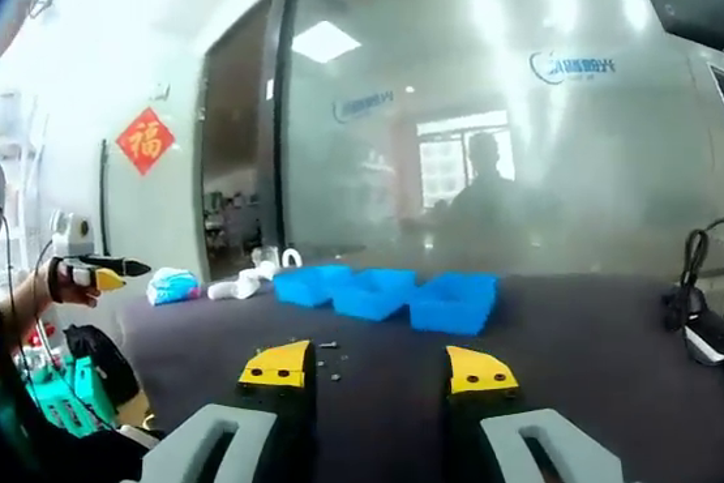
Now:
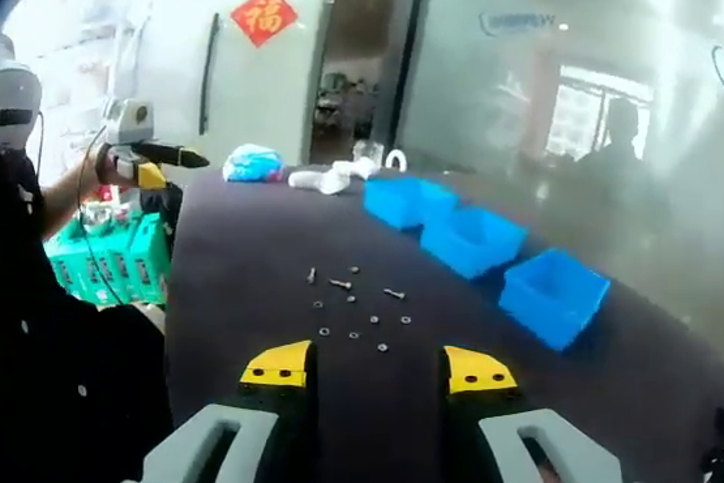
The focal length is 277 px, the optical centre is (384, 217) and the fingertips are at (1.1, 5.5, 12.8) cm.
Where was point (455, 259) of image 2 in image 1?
[365, 310]
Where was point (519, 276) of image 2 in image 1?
[419, 299]
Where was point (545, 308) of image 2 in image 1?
[447, 310]
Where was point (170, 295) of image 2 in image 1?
[147, 397]
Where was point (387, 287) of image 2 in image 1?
[321, 343]
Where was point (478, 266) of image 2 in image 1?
[385, 309]
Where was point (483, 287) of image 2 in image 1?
[394, 320]
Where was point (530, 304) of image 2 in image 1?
[434, 313]
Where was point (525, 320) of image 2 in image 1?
[436, 327]
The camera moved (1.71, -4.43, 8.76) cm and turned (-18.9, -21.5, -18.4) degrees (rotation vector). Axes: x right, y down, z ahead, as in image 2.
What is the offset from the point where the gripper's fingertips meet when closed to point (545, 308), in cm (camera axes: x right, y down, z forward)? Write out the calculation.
In image 1: (447, 310)
Lens distortion: too large to triangulate
Estimated depth ≈ 26.0 cm
Right of the camera ≈ 18.0 cm
Down from the camera ≈ 10.2 cm
Offset = (right, down, depth) - fingertips = (18.0, 10.2, 26.0) - (1.1, 5.5, 12.8) = (16.9, 4.7, 13.2) cm
Between the fingers? no
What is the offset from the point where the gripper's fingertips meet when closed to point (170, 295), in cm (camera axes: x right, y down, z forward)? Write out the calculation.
In image 1: (147, 397)
Lens distortion: too large to triangulate
Estimated depth ≈ 22.7 cm
Right of the camera ≈ -23.5 cm
Down from the camera ≈ 8.6 cm
Offset = (right, down, depth) - fingertips = (-23.5, 8.6, 22.7) - (1.1, 5.5, 12.8) = (-24.6, 3.1, 9.9) cm
Between the fingers? no
